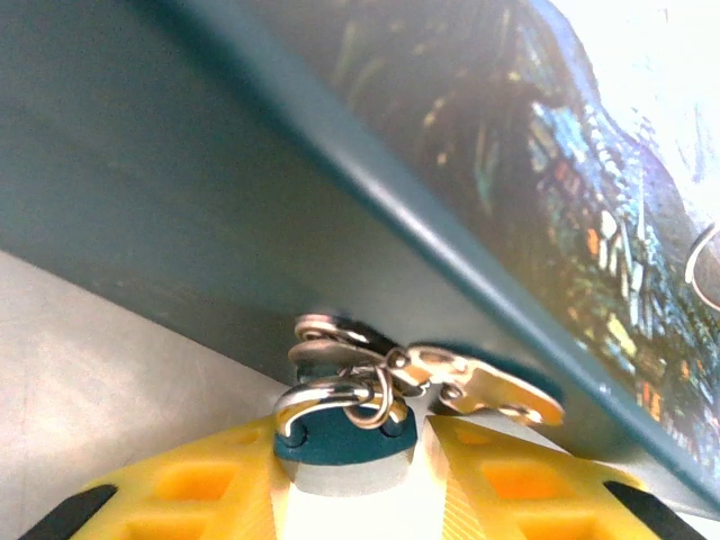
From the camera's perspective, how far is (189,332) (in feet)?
0.275

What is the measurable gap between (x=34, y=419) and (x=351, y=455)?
53mm

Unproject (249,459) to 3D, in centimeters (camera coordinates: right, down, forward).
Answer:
(-1.7, 3.0, 7.0)

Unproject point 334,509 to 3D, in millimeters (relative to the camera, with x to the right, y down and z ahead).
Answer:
(-5, 59, 108)

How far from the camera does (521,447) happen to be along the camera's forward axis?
0.074 m

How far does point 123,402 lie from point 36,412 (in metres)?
0.013

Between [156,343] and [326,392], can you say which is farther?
[156,343]

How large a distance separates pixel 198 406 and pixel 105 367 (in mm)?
20

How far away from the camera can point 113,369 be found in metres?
0.081

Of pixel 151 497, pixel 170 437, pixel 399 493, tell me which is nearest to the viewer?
pixel 151 497

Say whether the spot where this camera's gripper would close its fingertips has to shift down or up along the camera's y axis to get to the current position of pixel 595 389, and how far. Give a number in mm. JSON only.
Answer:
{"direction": "up", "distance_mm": 22}

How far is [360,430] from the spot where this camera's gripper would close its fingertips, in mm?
20

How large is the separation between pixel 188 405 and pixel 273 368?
1.9 centimetres

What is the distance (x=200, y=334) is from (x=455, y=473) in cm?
5.0

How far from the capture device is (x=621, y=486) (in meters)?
0.062

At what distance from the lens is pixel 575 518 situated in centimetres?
5.7

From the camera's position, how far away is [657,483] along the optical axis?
6.5cm

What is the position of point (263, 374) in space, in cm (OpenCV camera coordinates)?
(-2.0, 2.2, 9.6)

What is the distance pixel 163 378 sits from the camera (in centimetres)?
8.7

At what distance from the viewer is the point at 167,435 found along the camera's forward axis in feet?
0.278

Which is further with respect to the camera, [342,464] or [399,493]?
[399,493]

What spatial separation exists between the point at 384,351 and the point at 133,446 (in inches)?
2.14

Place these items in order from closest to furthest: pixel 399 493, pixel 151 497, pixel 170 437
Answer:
pixel 151 497 < pixel 170 437 < pixel 399 493

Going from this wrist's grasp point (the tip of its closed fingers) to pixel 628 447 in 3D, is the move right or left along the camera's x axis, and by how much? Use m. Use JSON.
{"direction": "right", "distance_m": 0.036}

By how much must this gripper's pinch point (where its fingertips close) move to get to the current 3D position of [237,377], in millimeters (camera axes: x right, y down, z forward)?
(-26, -12, 4)

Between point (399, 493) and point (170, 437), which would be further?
point (399, 493)

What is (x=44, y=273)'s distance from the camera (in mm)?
76
